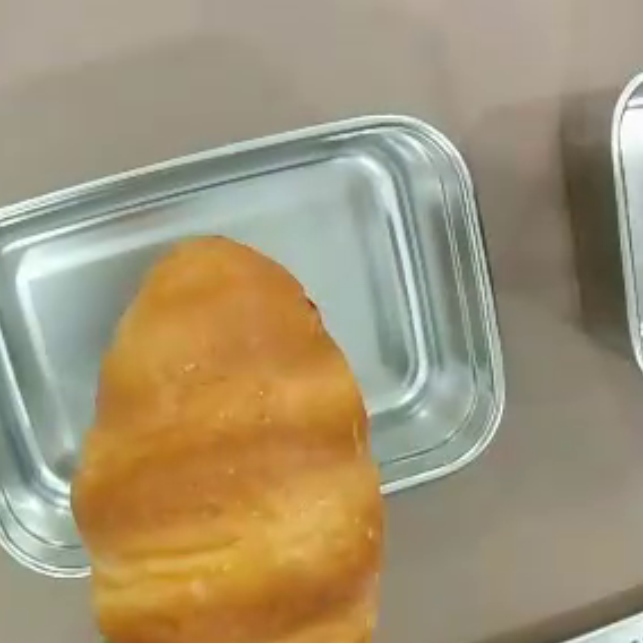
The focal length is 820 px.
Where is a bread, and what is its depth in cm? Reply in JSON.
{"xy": [223, 492], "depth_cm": 10.5}
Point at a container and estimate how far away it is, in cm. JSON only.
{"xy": [358, 204], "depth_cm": 30.4}
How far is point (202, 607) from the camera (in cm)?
10.6
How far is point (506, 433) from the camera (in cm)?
34.7
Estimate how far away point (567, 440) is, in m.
0.352
